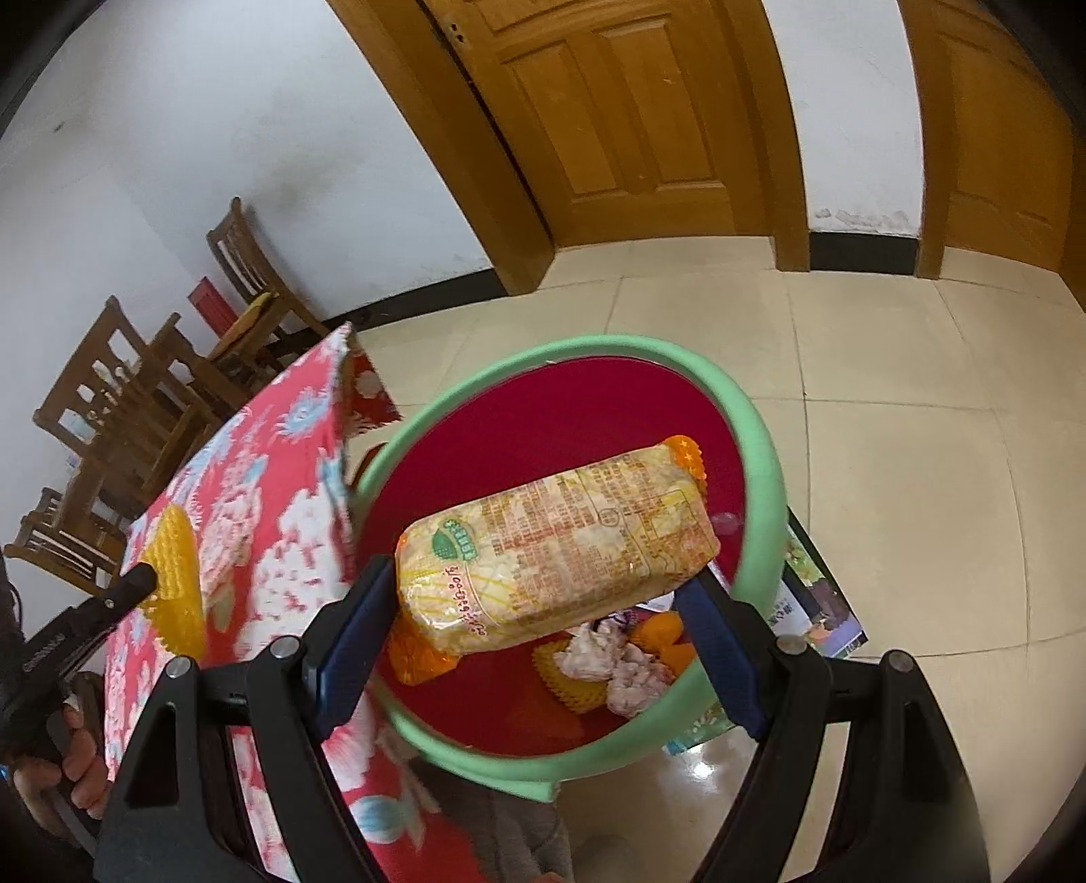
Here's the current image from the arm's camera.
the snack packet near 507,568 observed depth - 10 cm
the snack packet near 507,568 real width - 4 cm
